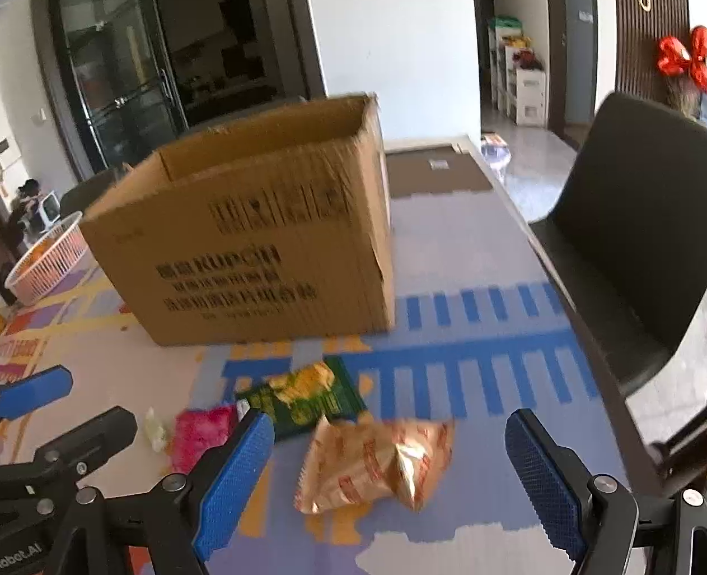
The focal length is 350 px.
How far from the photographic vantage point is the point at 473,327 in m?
0.244

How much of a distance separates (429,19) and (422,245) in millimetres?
1142

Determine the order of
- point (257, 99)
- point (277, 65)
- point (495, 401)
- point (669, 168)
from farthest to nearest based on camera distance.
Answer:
point (257, 99), point (277, 65), point (669, 168), point (495, 401)

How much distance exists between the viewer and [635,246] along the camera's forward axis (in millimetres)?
439

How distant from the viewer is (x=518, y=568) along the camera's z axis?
11.6 cm

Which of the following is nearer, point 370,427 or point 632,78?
point 370,427

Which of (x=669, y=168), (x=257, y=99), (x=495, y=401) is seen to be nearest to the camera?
(x=495, y=401)

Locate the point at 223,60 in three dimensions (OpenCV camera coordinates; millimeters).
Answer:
(-1444, -2425, 2910)

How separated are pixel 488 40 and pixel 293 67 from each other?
10.374 ft

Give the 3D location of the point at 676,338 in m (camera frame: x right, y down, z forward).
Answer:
(0.509, 0.069, 0.363)

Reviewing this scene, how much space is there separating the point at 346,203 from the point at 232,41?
384.3 centimetres

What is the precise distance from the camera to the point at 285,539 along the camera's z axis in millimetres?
155

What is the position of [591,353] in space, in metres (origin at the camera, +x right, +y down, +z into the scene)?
(0.168, 0.045, 0.200)

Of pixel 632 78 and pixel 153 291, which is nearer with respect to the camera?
pixel 153 291

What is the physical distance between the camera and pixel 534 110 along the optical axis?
8.929ft

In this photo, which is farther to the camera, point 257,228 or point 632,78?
point 632,78

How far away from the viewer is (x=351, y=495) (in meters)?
0.144

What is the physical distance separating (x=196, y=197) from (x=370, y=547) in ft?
0.713

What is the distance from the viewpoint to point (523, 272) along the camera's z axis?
0.277 meters

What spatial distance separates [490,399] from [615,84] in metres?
2.429

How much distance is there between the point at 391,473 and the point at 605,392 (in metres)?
0.155

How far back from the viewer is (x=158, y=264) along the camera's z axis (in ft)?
0.724

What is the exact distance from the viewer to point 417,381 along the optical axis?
0.220 meters
